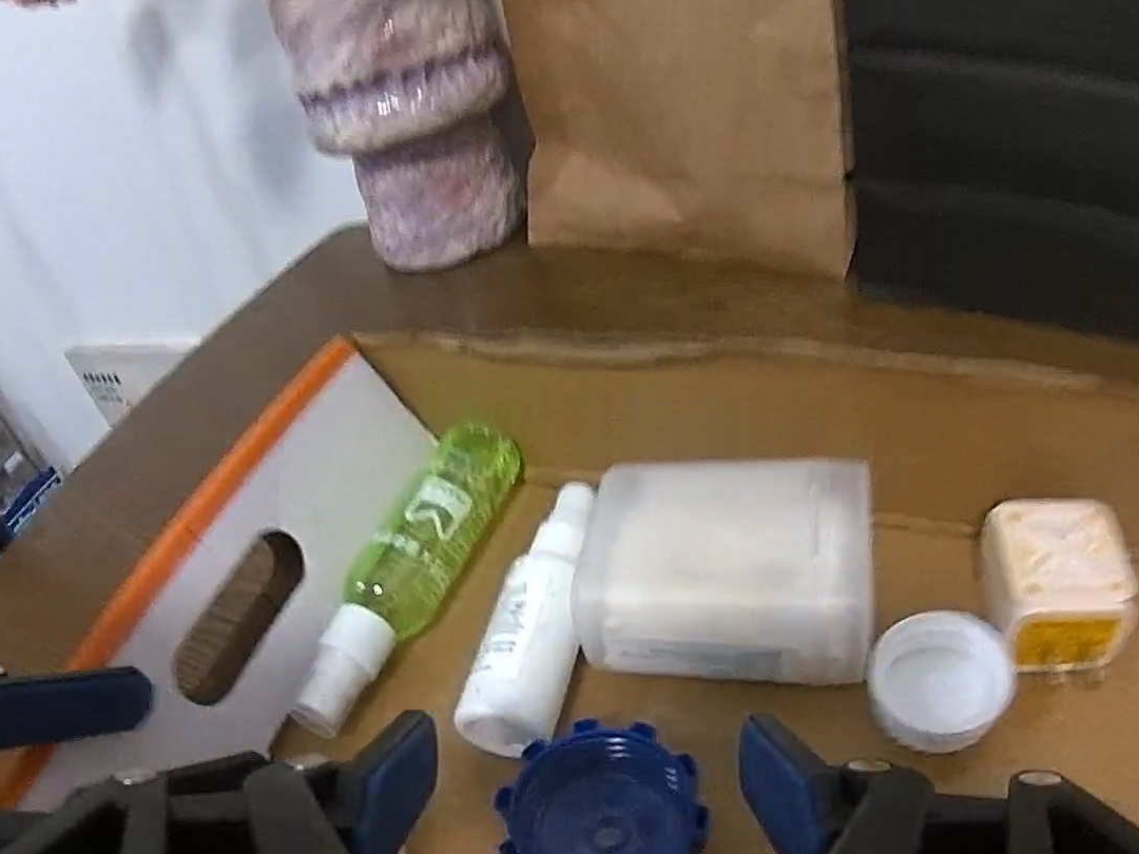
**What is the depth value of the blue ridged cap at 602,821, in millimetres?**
199 mm, roughly.

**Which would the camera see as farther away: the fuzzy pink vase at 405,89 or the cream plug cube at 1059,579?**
The fuzzy pink vase is further.

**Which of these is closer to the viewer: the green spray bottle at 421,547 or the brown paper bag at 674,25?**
Looks like the green spray bottle.

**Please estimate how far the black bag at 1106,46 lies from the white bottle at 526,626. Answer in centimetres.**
Roughly 32.9 cm in a straight line.

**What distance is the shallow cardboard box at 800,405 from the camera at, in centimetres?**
24.3 cm from the camera.

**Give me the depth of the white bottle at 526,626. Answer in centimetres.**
23.3 cm.

